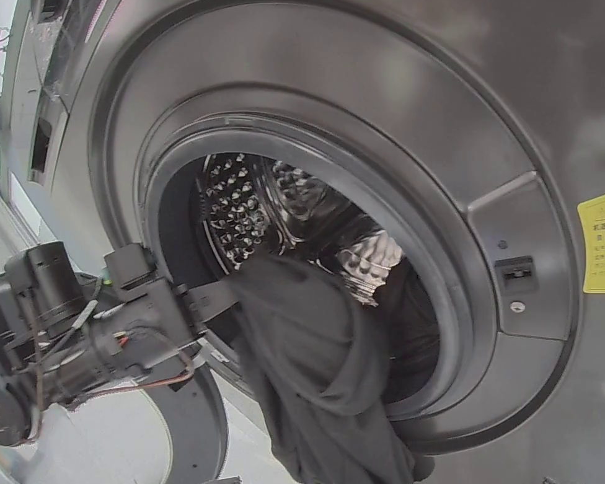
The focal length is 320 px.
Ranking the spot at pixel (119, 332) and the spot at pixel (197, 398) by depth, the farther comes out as the spot at pixel (197, 398).
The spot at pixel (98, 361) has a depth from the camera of 22.0cm.
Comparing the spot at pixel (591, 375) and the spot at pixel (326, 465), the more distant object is the spot at pixel (326, 465).
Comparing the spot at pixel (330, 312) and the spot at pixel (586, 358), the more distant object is the spot at pixel (330, 312).
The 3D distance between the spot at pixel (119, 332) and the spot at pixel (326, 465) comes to 21.3cm.
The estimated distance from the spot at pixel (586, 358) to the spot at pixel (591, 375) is 1.8cm.
